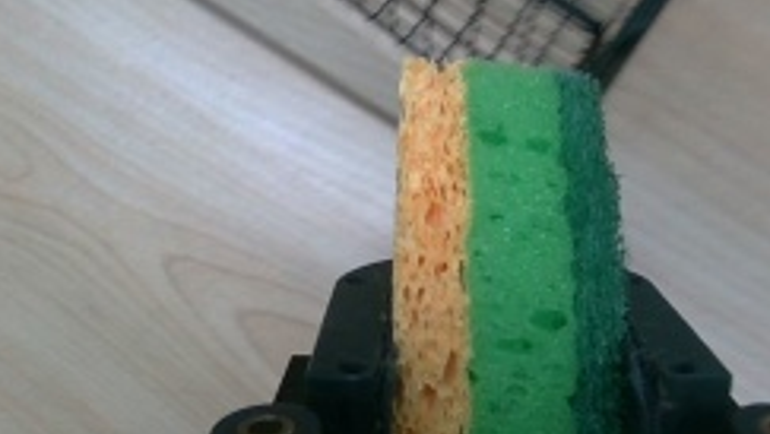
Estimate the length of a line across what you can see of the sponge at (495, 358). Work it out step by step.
Physical span ≈ 2.5 cm
Endpoints: (400, 355), (619, 362)
Apparent span = √((619 − 400)² + (362 − 355)²) = 219 px
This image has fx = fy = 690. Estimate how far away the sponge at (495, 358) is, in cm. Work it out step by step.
Depth = focal length × physical span / apparent span = 690 × 2.5 / 219 = 7.9 cm
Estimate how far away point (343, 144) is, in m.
0.216
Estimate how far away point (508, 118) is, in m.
0.084
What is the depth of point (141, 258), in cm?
21.0
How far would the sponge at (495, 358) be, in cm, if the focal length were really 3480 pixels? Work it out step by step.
Depth = focal length × physical span / apparent span = 3480 × 2.5 / 219 = 39.7 cm
